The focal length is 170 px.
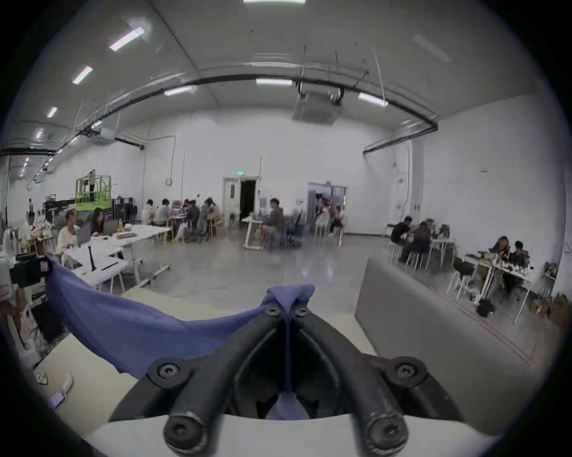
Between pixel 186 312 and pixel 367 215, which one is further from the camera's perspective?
pixel 367 215

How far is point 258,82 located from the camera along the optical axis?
407.6 centimetres

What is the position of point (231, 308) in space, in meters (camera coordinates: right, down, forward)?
(-0.672, 0.977, 1.860)

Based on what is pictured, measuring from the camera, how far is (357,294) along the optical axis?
2.390 meters

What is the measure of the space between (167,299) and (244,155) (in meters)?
6.301

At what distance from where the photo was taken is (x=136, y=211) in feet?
20.540

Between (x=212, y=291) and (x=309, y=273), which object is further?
(x=309, y=273)

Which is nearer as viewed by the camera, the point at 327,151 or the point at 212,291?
the point at 212,291

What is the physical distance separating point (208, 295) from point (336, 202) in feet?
19.935

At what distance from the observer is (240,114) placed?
5.909 meters

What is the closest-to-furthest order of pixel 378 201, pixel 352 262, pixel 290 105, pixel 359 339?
pixel 359 339, pixel 352 262, pixel 290 105, pixel 378 201

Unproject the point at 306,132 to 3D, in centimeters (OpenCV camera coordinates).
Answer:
(85.3, -396.2, 620.2)

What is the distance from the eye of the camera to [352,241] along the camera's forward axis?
5.943m

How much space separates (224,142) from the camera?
20.036 ft

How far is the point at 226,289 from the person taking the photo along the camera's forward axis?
2.288 meters

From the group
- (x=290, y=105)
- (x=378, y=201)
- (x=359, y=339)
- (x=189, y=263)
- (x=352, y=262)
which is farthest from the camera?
(x=378, y=201)

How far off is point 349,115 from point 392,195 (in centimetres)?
404.4

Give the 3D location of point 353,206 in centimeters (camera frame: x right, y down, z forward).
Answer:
(289.6, -94.7, 685.9)

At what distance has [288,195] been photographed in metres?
6.663

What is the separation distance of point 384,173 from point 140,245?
939.3cm

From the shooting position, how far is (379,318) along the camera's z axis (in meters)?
0.794

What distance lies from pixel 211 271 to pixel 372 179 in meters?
7.086

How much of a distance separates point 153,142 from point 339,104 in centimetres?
817.2
